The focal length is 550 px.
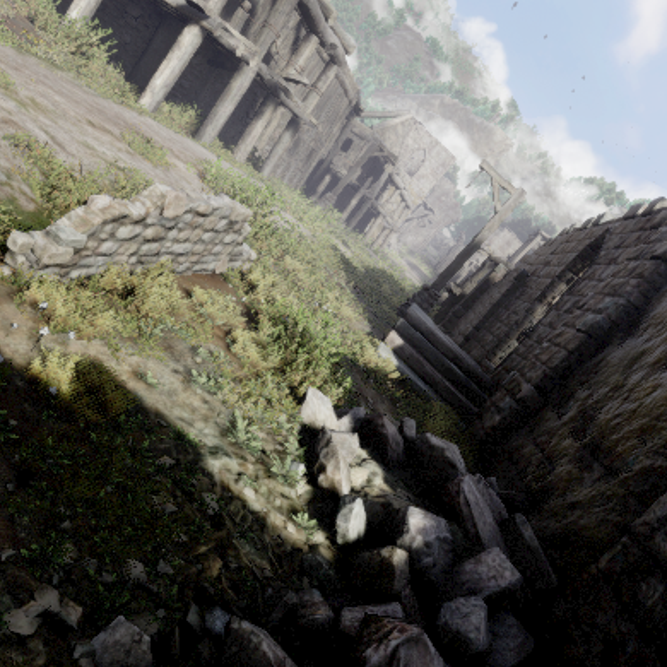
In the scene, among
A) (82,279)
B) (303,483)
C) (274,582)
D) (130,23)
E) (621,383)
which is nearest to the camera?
(274,582)

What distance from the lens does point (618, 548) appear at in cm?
379

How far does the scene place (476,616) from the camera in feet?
11.5

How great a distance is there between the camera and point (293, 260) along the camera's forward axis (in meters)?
10.1

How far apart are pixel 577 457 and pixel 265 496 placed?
12.1 ft

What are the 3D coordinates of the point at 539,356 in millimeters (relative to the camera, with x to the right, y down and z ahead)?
(3416, 392, 8802)

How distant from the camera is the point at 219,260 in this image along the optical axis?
22.8 ft

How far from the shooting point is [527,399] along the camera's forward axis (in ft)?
26.3

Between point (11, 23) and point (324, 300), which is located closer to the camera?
point (324, 300)

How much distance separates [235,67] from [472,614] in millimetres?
16133

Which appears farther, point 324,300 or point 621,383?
point 324,300

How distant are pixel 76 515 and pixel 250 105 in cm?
1961

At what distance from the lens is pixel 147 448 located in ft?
12.0

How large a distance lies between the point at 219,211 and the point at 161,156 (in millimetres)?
3494

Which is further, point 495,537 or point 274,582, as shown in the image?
point 495,537

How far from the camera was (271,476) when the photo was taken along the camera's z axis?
170 inches

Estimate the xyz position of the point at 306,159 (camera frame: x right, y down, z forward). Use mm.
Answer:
(-1246, -8775, 28321)

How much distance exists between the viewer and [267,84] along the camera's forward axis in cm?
1569

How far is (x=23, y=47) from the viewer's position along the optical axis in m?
9.77

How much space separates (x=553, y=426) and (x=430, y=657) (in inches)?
191

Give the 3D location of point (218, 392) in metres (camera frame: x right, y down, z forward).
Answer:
(-0.95, 0.50, 4.64)

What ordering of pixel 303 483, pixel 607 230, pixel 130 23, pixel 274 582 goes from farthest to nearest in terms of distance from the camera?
pixel 130 23
pixel 607 230
pixel 303 483
pixel 274 582

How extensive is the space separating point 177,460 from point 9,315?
1.49 m
